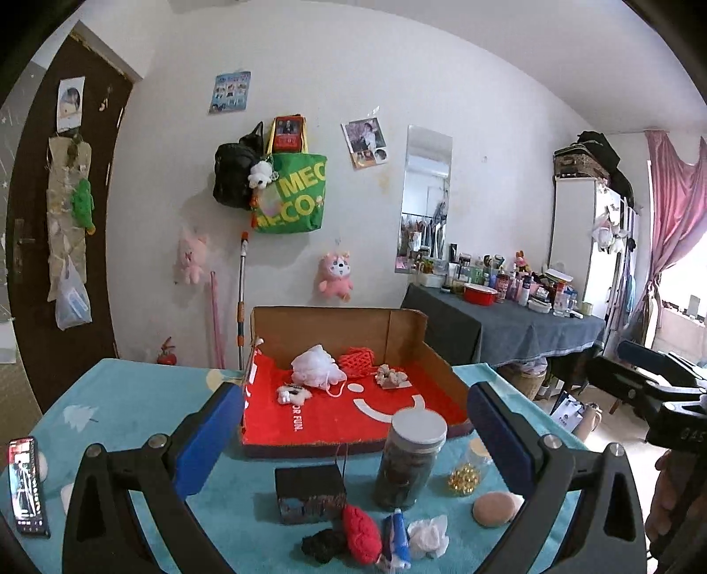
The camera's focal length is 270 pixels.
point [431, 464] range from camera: 23.4 cm.
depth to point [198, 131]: 104.2 cm.
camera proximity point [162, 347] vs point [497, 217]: Point [162, 347].
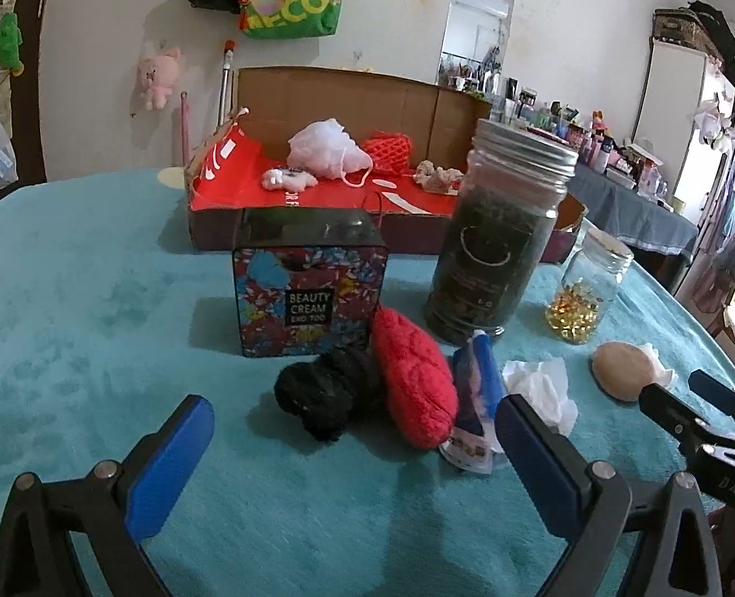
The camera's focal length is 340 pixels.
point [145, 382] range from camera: 13.9 cm.
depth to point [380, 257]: 15.1 cm.
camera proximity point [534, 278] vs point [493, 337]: Point [493, 337].
